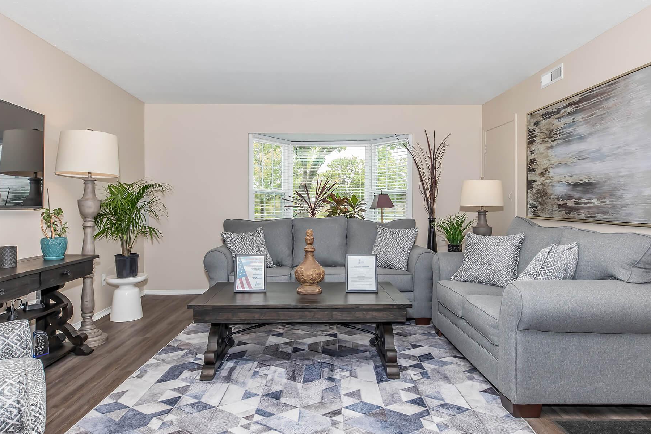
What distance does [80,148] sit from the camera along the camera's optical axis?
10.7ft

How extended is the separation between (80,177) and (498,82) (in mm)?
4093

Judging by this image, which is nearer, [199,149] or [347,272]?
[347,272]

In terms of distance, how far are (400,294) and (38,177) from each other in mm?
2819

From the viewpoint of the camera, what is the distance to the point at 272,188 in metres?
6.06

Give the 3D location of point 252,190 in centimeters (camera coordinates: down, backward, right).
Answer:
(-33, -549, -94)

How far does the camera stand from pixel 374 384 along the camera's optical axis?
8.68 feet

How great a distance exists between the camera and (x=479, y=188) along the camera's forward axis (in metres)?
4.15

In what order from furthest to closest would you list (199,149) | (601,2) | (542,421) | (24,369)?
1. (199,149)
2. (601,2)
3. (542,421)
4. (24,369)

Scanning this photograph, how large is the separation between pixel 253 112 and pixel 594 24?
3.70 m

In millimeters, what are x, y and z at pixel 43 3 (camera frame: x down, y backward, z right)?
(-1357, -2720, -1796)

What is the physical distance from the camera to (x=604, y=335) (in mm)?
2191

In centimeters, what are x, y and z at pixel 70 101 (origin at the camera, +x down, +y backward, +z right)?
(-101, -374, -223)

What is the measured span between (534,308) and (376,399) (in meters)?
1.00

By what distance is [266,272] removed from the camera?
3.47 meters

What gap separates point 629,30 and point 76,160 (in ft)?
13.4

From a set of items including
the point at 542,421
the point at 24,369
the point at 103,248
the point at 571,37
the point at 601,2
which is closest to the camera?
the point at 24,369

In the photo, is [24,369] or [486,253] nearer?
[24,369]

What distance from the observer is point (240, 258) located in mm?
3175

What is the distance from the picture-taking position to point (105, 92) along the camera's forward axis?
14.3 feet

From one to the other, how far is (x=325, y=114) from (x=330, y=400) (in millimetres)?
3790

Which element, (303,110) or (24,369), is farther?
(303,110)

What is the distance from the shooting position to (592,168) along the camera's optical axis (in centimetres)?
324
